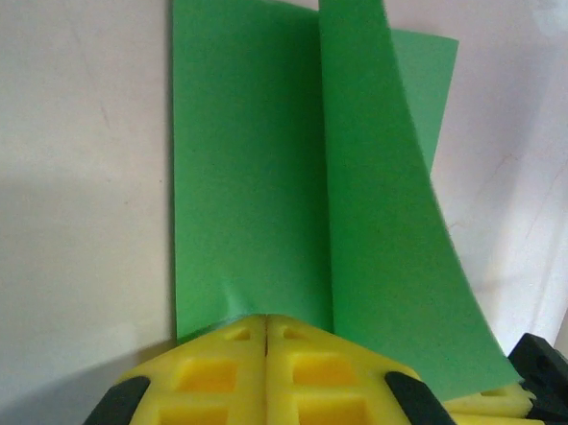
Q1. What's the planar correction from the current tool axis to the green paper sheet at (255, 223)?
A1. left by 0.1 inches, then up by 1.1 inches

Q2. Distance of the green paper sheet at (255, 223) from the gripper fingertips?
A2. 1.1 inches

